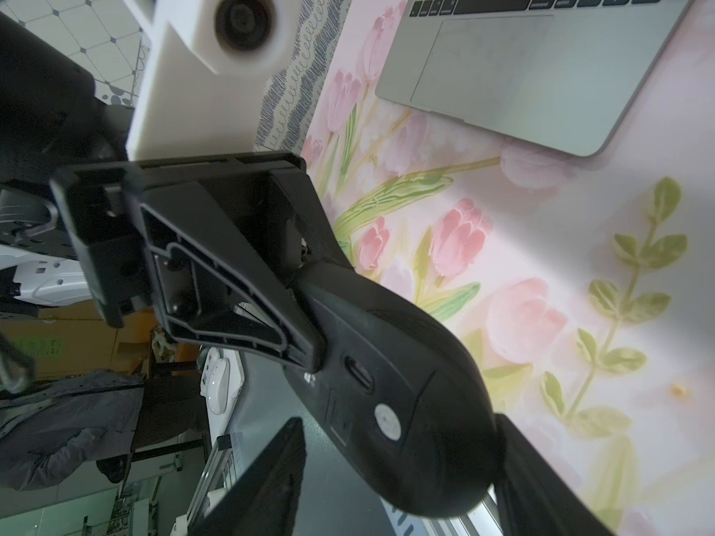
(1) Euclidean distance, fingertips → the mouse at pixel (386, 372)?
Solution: 24 mm
